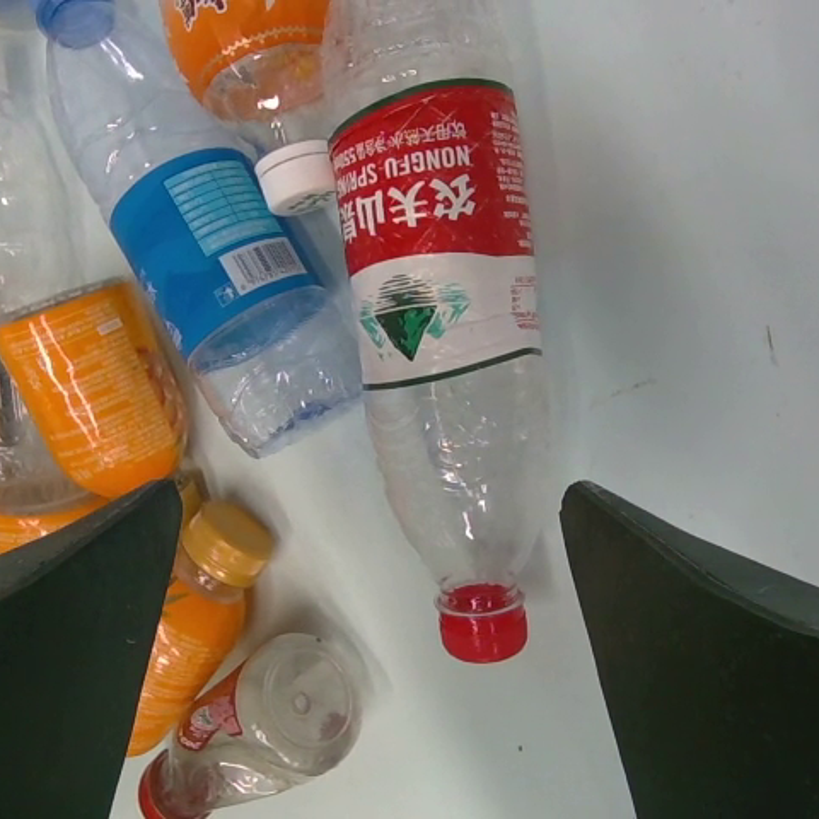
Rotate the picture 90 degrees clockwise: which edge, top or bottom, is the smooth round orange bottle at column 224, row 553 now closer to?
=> Top.
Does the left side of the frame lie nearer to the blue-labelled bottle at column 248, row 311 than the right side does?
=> Yes.
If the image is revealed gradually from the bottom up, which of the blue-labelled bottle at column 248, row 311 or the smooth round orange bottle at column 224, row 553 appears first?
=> The smooth round orange bottle.
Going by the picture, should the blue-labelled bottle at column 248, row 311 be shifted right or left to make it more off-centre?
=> Left.
